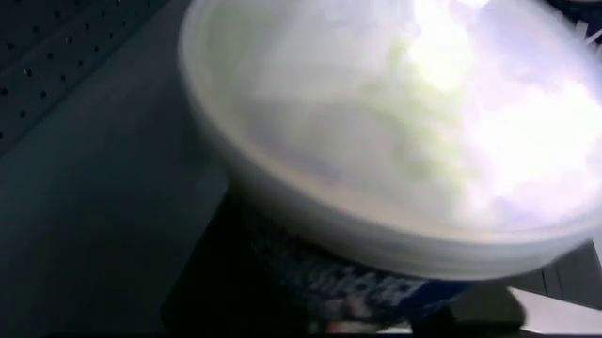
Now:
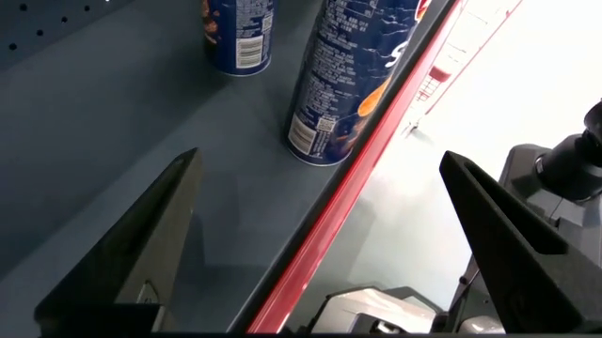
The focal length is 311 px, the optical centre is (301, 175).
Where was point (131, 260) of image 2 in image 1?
on the gripper
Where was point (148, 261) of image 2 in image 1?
on the gripper
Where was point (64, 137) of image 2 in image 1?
out of view
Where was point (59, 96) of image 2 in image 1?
out of view
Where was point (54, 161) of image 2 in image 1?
out of view
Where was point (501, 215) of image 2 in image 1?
on the gripper
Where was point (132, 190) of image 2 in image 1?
out of view
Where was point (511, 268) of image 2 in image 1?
on the gripper
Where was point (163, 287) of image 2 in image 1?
on the gripper
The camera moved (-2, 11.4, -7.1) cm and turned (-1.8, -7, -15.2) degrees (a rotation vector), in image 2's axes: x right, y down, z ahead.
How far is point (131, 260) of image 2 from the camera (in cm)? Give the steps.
In image 1: it moves with the camera, so can't triangulate
Estimated depth: about 7.4 cm
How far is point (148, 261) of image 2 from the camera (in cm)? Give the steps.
In image 1: it moves with the camera, so can't triangulate
Estimated depth: about 7.9 cm
